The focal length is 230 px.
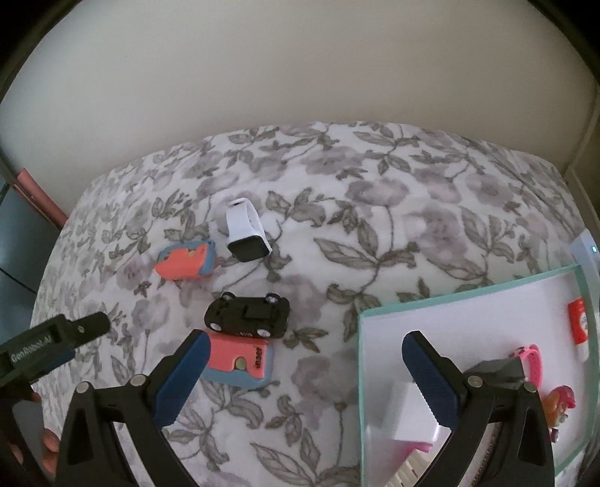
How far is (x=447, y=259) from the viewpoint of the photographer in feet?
0.604

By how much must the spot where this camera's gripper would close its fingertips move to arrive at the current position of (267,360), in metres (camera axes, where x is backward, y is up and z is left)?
(-0.033, -0.036, 0.029)

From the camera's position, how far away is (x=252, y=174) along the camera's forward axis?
10.94 inches

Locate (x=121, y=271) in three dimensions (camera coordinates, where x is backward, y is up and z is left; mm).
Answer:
(-244, -10, 252)

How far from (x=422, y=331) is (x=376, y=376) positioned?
0.165 ft

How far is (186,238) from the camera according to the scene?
0.243 m

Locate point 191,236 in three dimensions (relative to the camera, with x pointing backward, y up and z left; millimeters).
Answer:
(-241, 32, 129)

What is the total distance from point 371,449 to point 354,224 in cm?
19.7

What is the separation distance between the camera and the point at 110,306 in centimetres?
23.0

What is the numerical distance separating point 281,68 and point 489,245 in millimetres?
379

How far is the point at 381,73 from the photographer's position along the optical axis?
24.9 centimetres

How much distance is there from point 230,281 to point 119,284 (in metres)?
0.182

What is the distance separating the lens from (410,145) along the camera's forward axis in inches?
10.15

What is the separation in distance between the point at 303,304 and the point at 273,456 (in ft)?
0.446

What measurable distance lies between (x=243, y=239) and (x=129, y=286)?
0.193m

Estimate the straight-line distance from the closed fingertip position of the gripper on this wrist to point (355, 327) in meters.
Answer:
0.062

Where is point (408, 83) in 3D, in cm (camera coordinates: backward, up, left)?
(-24.9, 28.3, -16.3)

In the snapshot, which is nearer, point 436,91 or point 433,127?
point 436,91

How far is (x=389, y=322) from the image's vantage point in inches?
6.60

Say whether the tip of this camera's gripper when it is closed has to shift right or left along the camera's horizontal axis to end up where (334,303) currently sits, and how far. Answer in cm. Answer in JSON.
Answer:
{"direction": "right", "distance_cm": 2.4}

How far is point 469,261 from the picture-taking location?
17.9cm

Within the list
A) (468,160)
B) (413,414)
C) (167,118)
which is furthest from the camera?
(167,118)

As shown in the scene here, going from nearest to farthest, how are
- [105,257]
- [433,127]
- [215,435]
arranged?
[215,435] → [105,257] → [433,127]

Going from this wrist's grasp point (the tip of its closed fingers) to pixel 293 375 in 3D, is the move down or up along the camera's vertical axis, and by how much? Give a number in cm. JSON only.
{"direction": "down", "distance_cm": 5.2}

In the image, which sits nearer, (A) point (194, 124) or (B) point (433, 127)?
(B) point (433, 127)

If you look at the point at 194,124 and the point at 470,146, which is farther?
the point at 194,124

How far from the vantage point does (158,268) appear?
0.215 meters
